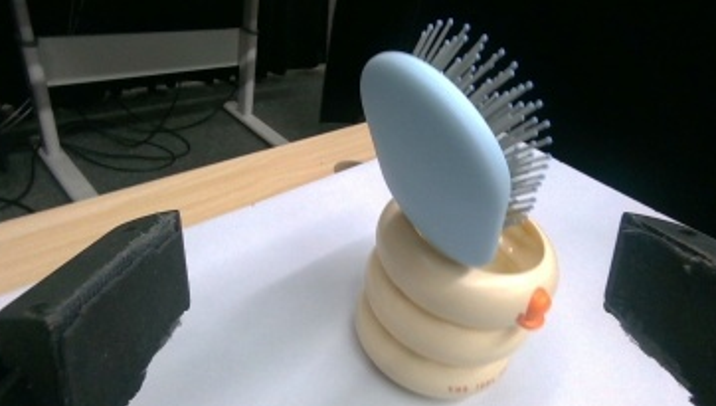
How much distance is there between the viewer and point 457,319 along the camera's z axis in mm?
212

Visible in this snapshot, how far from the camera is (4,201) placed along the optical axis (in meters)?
1.210

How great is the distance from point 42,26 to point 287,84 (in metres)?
1.138

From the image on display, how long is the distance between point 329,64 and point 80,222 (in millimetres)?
1357

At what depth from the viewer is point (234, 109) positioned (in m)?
1.870

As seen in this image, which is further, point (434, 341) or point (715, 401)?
point (434, 341)

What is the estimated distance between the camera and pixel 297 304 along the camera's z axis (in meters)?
0.296

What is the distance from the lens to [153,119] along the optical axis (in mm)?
1707

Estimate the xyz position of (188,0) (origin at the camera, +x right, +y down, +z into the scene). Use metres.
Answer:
(-0.619, -0.739, 1.544)

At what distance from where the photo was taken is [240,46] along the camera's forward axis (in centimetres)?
168.2

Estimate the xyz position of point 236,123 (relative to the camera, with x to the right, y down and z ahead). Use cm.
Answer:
(-51.9, -33.8, 182.0)

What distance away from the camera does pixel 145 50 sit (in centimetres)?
145.8

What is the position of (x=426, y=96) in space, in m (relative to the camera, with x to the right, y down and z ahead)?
(0.021, -0.033, 0.131)

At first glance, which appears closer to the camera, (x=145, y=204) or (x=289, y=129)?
(x=145, y=204)

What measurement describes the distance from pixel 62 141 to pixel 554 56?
5.110ft

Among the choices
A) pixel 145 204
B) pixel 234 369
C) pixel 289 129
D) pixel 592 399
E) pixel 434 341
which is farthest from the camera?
pixel 289 129

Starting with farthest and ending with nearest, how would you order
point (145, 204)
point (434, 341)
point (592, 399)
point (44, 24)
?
point (44, 24) > point (145, 204) > point (592, 399) > point (434, 341)

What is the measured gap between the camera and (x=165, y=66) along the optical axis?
5.067 feet

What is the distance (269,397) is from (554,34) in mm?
977

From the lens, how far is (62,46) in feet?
4.168

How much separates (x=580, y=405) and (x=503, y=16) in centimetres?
101.4

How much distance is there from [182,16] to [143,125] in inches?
17.36

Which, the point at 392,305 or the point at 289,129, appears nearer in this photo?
the point at 392,305
